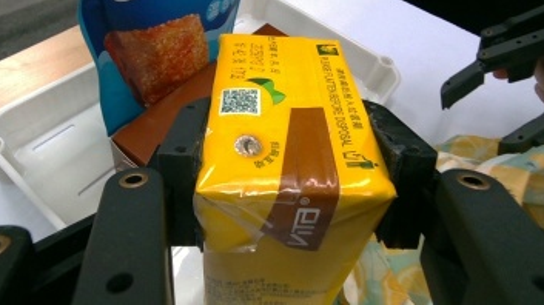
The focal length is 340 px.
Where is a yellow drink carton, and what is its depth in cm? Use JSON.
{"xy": [290, 157], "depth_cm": 7.6}
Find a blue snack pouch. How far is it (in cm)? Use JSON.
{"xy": [151, 5], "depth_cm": 20.1}
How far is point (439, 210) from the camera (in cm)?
6.8
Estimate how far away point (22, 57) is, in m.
0.342
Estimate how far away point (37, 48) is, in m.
0.353
